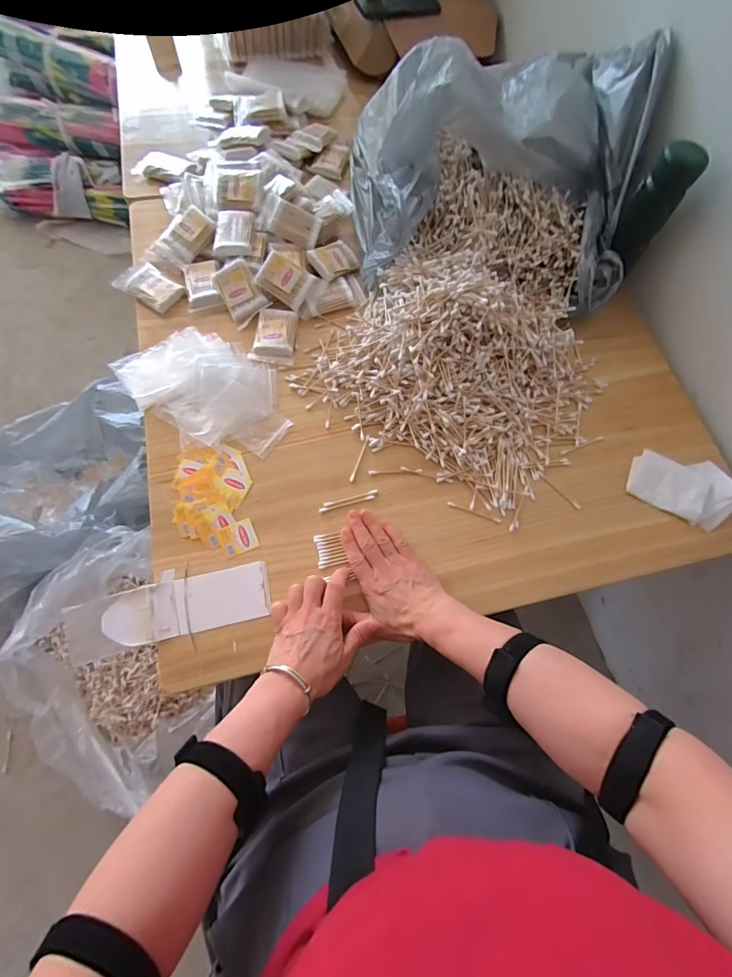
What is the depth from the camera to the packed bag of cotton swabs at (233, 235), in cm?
59.0
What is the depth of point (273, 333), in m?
0.561
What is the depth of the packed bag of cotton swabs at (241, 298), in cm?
57.5
